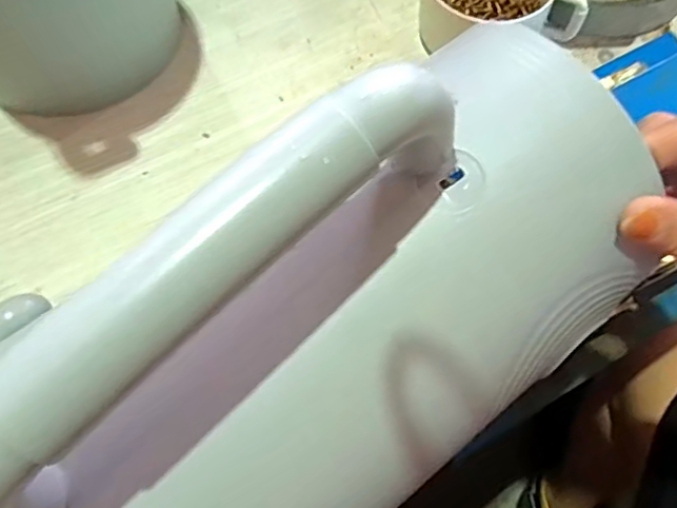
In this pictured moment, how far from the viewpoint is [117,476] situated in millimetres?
227

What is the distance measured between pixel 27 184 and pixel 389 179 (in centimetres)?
39.4

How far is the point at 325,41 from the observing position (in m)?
0.557

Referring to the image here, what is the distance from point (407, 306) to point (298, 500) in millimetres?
80

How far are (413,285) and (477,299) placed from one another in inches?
1.13

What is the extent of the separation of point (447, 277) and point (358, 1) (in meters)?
0.410

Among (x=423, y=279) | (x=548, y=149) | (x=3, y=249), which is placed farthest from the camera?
(x=3, y=249)

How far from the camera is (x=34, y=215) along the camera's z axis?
0.522 m

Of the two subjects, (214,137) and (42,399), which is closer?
(42,399)

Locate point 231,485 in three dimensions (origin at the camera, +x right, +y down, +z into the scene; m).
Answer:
(-0.035, 0.077, 0.229)

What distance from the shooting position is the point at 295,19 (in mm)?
567

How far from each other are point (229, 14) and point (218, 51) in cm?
3.9

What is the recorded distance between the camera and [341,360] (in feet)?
0.735

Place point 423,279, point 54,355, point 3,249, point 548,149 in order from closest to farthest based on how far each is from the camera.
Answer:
point 54,355, point 423,279, point 548,149, point 3,249

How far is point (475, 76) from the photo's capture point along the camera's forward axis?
249 mm

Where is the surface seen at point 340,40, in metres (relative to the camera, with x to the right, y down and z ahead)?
(0.002, -0.188, 0.554)

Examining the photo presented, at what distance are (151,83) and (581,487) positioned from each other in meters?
0.772

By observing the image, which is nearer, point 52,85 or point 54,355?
point 54,355

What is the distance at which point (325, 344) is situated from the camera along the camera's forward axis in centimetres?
22.4

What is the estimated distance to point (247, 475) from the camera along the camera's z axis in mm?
229

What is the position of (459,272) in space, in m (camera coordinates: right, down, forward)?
(0.045, 0.007, 0.233)

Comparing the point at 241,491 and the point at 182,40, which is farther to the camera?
the point at 182,40

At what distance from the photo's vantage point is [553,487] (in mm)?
953
